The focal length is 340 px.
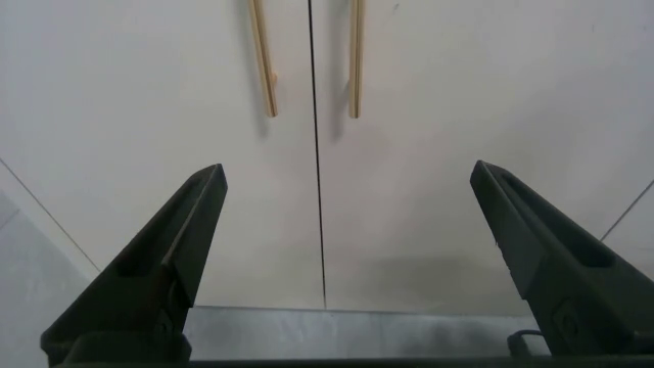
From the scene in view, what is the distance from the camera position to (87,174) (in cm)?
41.7

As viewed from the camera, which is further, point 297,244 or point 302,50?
point 297,244

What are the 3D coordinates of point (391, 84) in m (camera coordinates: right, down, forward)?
(0.063, -0.099, 0.313)

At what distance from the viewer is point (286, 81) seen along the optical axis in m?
0.316

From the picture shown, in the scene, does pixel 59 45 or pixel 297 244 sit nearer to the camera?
pixel 59 45

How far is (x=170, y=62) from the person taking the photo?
0.307 meters

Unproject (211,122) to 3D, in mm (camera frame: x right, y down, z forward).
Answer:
(-122, -71, 353)

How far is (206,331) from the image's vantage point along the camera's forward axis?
0.766 meters

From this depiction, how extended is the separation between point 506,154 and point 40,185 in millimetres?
591

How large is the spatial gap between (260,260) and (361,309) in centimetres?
24.3

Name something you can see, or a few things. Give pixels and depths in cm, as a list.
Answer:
- white double cabinet doors (429, 184): 40.3 cm

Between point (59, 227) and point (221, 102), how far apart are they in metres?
0.379

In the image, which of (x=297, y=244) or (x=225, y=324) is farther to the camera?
(x=225, y=324)

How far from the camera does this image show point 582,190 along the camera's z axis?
401 millimetres

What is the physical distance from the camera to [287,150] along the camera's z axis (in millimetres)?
375

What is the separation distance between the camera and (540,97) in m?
0.317

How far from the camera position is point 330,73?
308 mm
